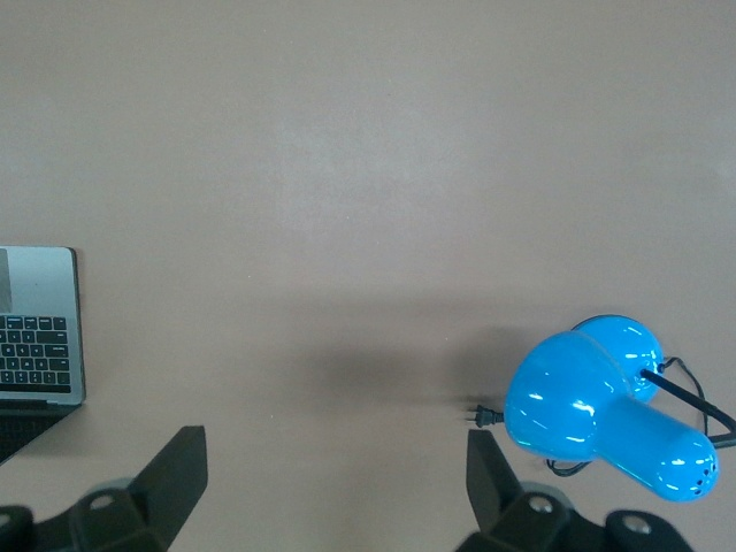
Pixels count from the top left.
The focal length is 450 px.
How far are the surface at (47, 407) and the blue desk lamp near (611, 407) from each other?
Around 67.4cm.
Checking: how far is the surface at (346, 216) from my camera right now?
Depth: 56.9cm.
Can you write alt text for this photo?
A glossy blue lamp and part of a laptop rest on a plain surface, with dark gripper fingers at the bottom edge.
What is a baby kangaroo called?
A joey
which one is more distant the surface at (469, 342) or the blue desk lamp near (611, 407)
The surface at (469, 342) is further away.
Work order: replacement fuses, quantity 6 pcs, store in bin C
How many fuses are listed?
The work order lists 6 pcs of replacement fuses.
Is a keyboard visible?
Yes, part of a keyboard is visible at the left edge.
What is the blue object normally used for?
It is a lamp, normally used to light up a work area.
